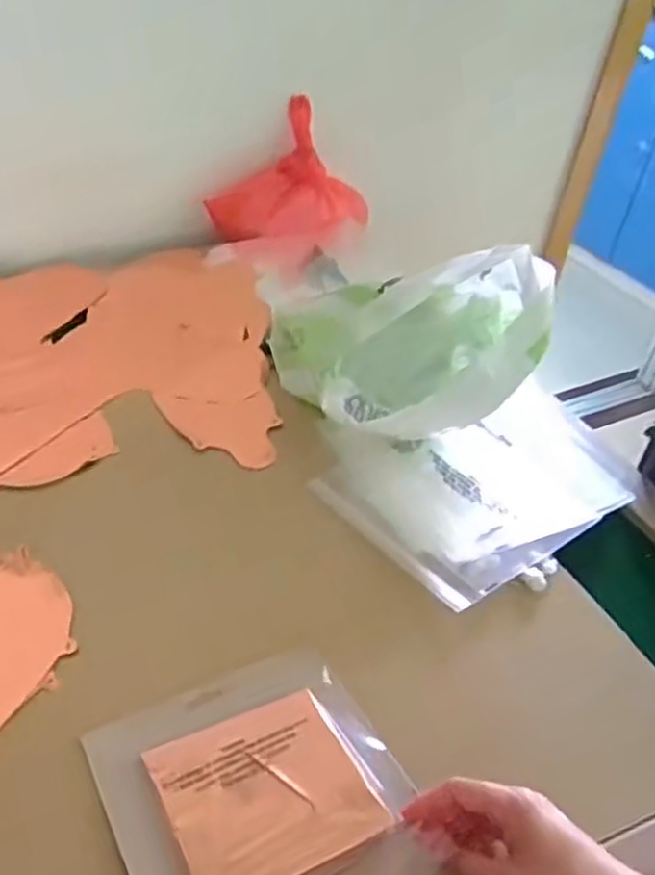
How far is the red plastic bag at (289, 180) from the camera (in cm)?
104.5
